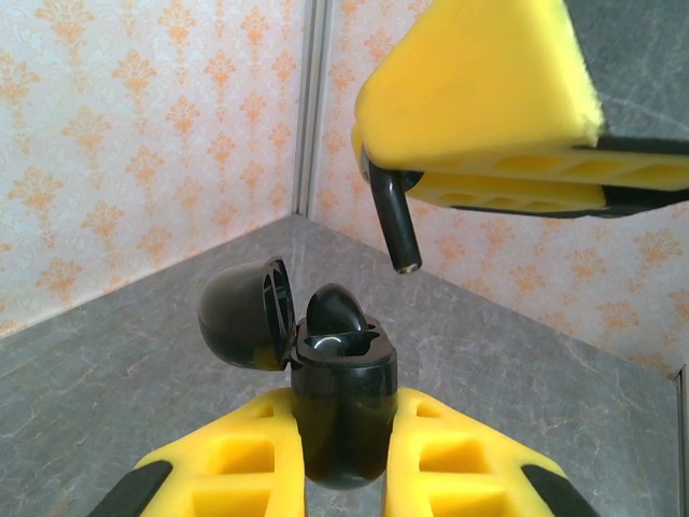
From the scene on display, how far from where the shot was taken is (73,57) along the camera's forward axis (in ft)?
1.589

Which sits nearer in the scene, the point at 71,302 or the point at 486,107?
the point at 486,107

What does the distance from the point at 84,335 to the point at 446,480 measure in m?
0.581

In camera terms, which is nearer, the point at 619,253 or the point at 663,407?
the point at 663,407

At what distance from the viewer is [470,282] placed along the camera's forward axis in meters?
0.775

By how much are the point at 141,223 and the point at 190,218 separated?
0.292 feet

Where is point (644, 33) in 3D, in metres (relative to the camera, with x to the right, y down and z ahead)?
(0.042, -0.031, 0.057)

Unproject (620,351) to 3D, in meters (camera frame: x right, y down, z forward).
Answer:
(0.445, 0.146, 0.664)

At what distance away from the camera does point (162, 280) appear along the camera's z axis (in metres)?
0.644

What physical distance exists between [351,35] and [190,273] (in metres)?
0.492

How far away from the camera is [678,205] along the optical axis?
0.555m

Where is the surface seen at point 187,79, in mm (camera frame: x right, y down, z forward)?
(-220, -262, 612)

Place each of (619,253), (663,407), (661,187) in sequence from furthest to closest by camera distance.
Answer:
1. (619,253)
2. (663,407)
3. (661,187)

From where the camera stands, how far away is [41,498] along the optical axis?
36.1 centimetres

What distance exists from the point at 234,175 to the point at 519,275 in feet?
1.727

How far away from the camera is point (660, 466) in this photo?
0.464 m

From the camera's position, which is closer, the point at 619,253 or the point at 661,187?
the point at 661,187

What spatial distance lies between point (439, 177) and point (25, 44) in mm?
537

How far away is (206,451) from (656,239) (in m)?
0.697

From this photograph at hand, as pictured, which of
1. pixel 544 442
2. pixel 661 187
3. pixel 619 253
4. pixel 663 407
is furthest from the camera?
pixel 619 253

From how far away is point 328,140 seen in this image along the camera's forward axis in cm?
84.7

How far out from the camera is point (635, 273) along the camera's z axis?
2.010ft

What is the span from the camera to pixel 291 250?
2.501 ft
